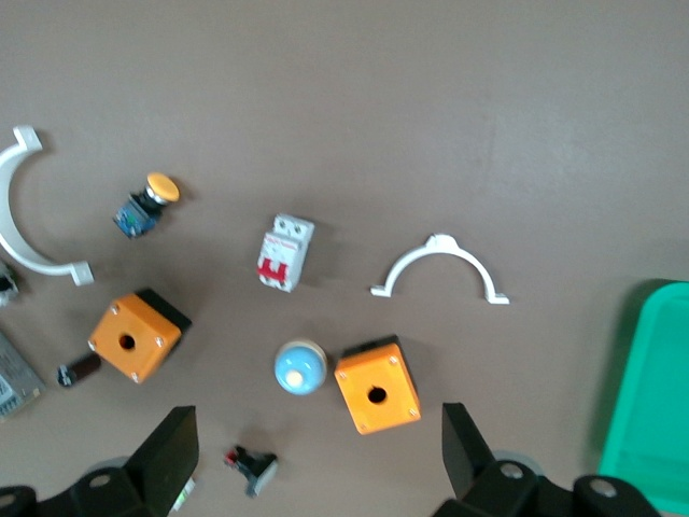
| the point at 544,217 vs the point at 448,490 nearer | the point at 544,217 |
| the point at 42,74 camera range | 0.506m |
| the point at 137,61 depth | 0.486m |
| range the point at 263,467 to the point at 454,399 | 0.262m |
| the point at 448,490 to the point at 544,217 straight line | 0.366m |
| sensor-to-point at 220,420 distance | 0.564m |
